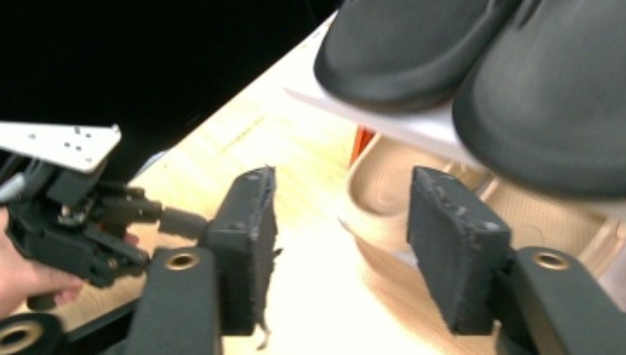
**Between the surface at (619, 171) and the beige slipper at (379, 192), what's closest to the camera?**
The surface at (619, 171).

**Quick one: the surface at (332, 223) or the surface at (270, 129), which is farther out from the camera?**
The surface at (270, 129).

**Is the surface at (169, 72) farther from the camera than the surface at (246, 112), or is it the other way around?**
The surface at (169, 72).

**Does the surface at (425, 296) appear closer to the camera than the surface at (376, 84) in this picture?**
No.

